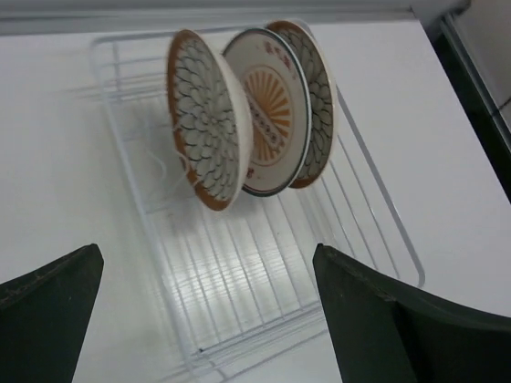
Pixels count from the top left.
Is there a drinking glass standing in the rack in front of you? No, there is no drinking glass in the rack.
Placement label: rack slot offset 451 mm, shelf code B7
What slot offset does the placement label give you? The label gives a rack slot offset of 451 mm.
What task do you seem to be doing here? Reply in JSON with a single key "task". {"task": "loading or unloading plates in a white wire rack"}
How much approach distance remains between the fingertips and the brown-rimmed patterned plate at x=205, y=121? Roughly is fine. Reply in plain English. The brown-rimmed patterned plate at x=205, y=121 lies ahead of the gripper tips, along the gripper axis, by 0.27 m.
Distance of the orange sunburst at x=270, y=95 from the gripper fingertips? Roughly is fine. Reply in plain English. From the fingertips, the distance to the orange sunburst at x=270, y=95 comes to 0.33 m.
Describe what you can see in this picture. Several patterned plates stand upright near the far end of a white wire rack on a pale surface, with two dark gripper fingers in the foreground.
